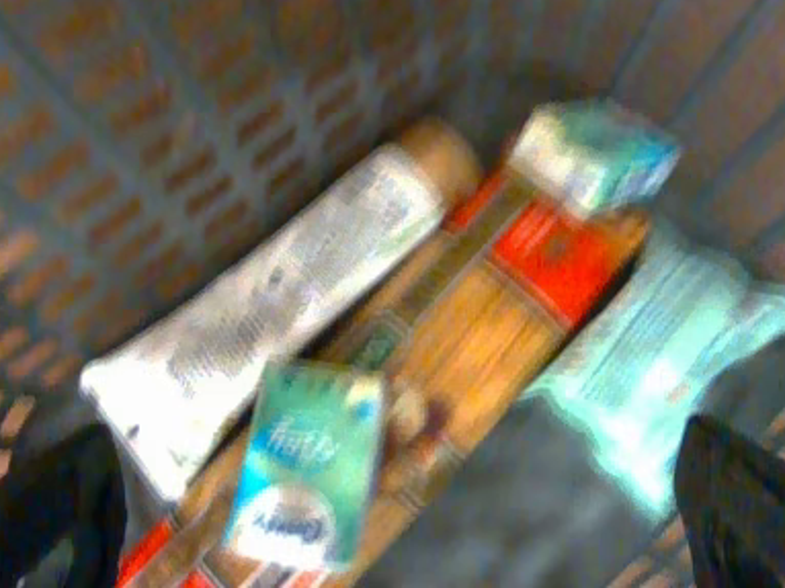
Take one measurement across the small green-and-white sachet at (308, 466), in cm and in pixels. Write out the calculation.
Physical span ≈ 5.5 cm
Opposite edges: (243, 450), (374, 484)
Span in the image = √((374 − 243)² + (484 − 450)²) = 135 px
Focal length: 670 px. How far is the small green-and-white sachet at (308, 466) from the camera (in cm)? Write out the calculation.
Depth = focal length × physical span / span in the image = 670 × 5.5 / 135 = 27.3 cm
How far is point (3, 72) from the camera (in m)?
0.19
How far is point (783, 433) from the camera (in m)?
0.29
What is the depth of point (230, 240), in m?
0.34
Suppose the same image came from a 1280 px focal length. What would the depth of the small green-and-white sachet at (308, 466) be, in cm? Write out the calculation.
Depth = focal length × physical span / span in the image = 1280 × 5.5 / 135 = 52.1 cm
